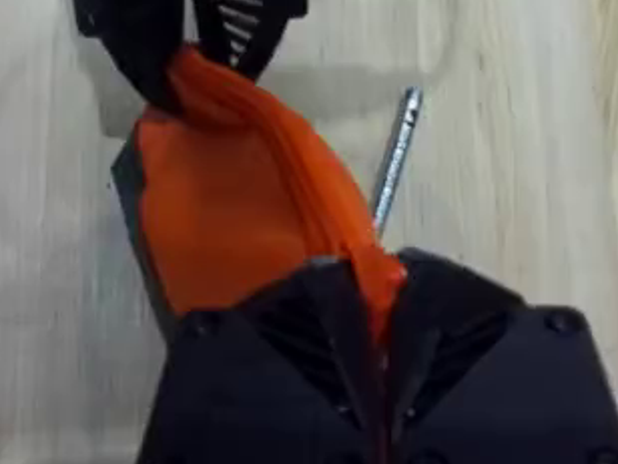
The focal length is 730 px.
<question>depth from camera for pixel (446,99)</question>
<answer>422mm</answer>
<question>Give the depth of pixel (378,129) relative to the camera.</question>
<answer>409mm</answer>
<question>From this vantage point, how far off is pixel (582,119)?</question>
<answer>440mm</answer>
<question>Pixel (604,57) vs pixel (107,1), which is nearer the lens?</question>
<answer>pixel (107,1)</answer>
